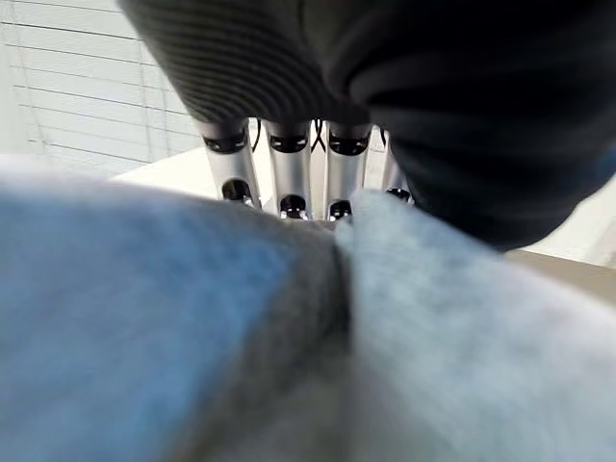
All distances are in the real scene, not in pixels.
Straight-line distance, the spot at column 286, row 258 to the spot at column 235, row 383: 1.2 inches.
Straight-line distance, the spot at column 345, row 289 to the spot at column 281, row 251: 0.8 inches.
Straight-line distance, the spot at column 352, row 417 to the spot at column 545, row 192: 2.5 inches.
The distance between the camera and the spot at column 345, row 289 comes out to 3.2 inches.
From where the picture was taken, the spot at column 286, row 258 is about 3.0 inches away.
The z-distance from the camera to the spot at column 235, row 383 is 2.5 inches.
Looking through the camera, the spot at column 416, row 122 is about 2.5 inches away.
The z-distance from the camera to the spot at column 281, row 251 is 3.0 inches.
